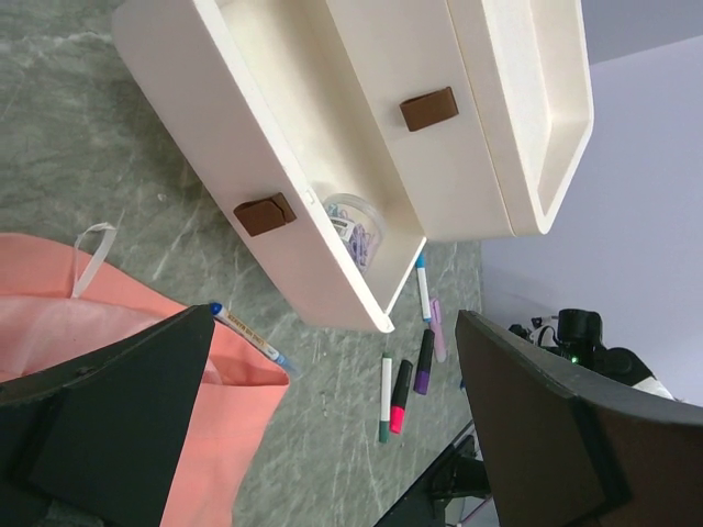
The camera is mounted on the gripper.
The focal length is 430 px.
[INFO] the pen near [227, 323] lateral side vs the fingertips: left
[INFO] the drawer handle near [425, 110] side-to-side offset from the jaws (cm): 5.5 to the right
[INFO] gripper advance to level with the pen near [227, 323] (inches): 4.8
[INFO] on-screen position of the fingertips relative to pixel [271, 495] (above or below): above
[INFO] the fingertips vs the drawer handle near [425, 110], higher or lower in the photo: lower
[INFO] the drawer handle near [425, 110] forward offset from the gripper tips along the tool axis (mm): 190
